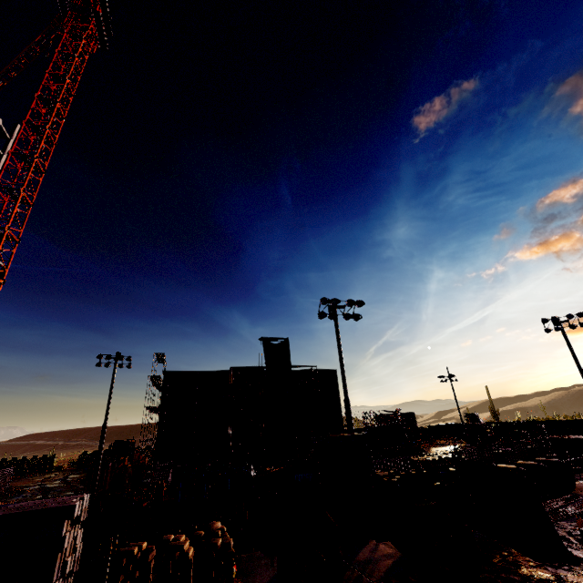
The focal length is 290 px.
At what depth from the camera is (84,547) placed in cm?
1895

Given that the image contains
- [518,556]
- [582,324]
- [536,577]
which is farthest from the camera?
[582,324]

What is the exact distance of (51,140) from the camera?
123 ft

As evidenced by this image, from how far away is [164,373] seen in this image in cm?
3641

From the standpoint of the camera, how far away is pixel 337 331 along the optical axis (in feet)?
55.8

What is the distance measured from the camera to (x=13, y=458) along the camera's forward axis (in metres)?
47.9

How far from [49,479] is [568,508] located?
55.2 m

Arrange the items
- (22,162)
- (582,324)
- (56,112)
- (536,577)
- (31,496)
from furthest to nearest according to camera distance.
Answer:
(56,112), (22,162), (31,496), (582,324), (536,577)

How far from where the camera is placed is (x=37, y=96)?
1462 inches

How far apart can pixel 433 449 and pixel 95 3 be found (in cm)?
8739

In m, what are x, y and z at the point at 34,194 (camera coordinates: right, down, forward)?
(-30.07, -11.34, 34.06)

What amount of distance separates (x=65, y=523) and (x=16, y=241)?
3464 centimetres

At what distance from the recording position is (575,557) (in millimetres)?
8500

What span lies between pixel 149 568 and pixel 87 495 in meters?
3.27

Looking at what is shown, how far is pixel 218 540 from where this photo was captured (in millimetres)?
9898

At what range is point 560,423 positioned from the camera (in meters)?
46.4

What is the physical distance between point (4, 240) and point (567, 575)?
45040mm

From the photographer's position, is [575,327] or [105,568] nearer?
[105,568]

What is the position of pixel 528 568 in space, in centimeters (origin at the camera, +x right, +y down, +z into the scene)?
(759, 888, 933)

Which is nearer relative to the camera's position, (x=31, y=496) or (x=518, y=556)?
(x=518, y=556)

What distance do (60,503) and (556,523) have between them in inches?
769

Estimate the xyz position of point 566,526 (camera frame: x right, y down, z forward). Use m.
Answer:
(11.68, 10.02, 12.40)

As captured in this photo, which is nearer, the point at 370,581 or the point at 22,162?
the point at 370,581
